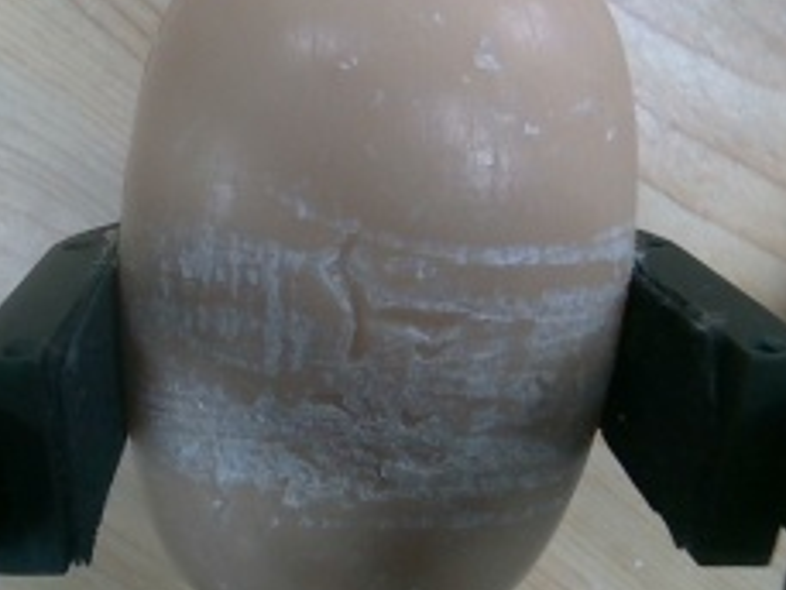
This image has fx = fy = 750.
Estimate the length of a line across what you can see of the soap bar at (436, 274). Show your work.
Actual size ≈ 5.3 cm
Edges: (121, 274), (626, 274)
Apparent size = 626 - 121 = 505 px
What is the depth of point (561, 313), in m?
0.073
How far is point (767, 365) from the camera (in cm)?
6.8
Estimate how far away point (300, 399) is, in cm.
7.2
